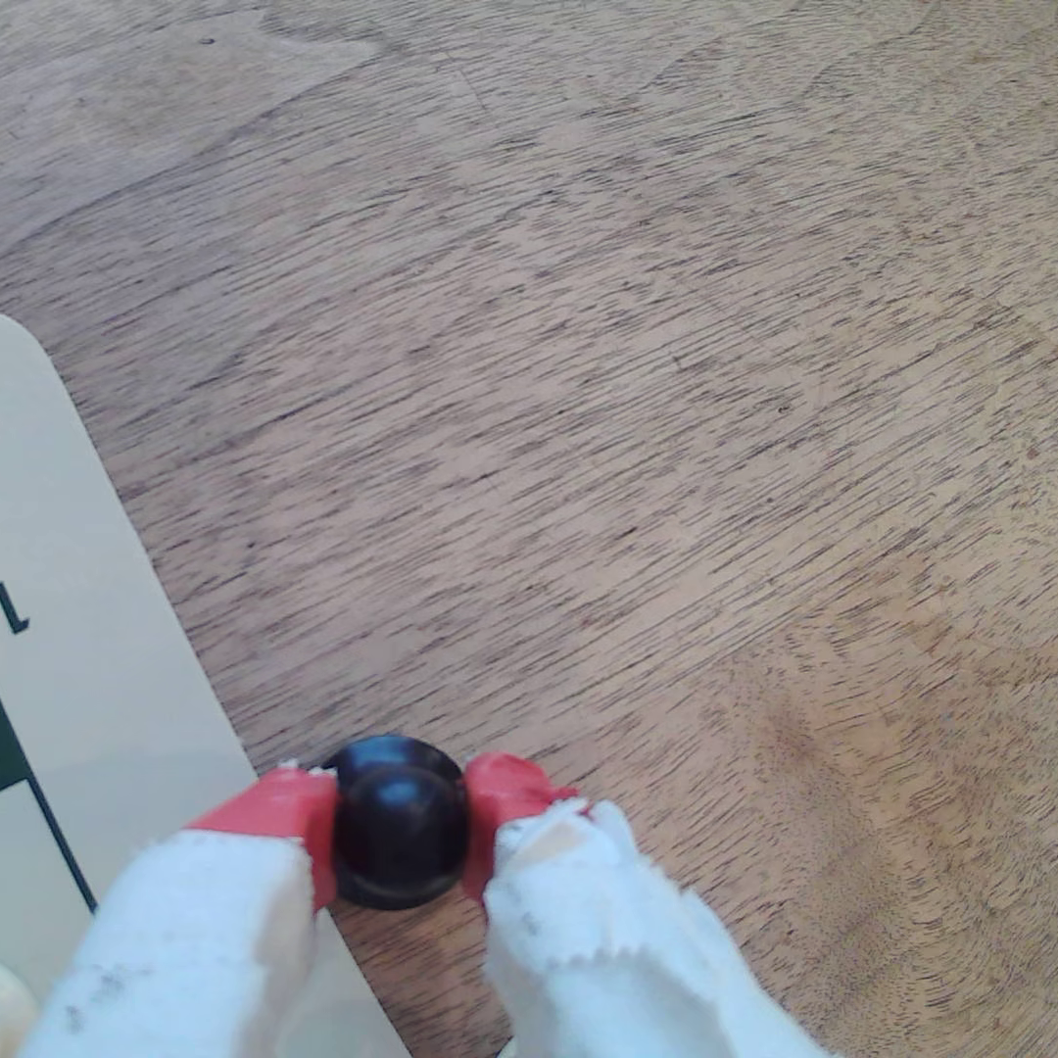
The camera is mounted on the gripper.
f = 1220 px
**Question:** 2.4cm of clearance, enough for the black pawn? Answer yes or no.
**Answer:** yes

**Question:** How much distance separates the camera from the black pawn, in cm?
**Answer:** Approximately 11.1cm.

